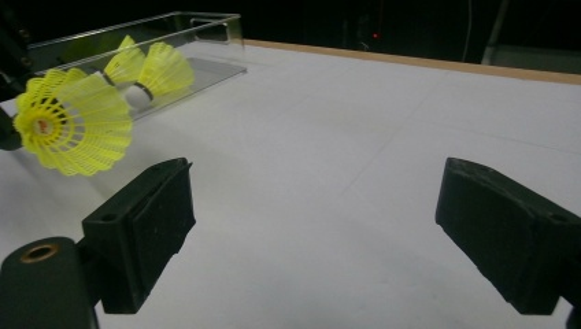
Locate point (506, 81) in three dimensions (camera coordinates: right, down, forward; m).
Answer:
(0.255, -0.098, 0.349)

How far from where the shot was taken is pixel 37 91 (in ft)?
0.582

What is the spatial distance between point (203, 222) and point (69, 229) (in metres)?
0.094

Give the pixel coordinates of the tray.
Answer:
[170, 22]

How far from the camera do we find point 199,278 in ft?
0.543

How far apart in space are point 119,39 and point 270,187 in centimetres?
35.3

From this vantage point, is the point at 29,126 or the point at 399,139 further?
the point at 399,139

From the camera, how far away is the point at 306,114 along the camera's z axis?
31.6 centimetres

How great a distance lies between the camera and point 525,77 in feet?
1.190

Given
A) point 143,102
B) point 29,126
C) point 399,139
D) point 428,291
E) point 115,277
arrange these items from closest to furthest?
1. point 115,277
2. point 428,291
3. point 29,126
4. point 399,139
5. point 143,102

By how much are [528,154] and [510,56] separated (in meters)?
1.431

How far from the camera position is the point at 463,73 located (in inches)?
14.85

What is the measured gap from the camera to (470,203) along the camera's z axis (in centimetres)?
8.4

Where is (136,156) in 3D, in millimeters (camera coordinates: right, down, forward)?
(-142, -7, 274)

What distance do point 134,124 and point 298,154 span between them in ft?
0.641

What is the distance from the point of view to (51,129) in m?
0.188

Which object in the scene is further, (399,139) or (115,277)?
(399,139)

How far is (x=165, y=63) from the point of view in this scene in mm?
337

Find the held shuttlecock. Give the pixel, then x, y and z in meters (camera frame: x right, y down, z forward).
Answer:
(74, 124), at (-0.140, -0.026, 0.193)
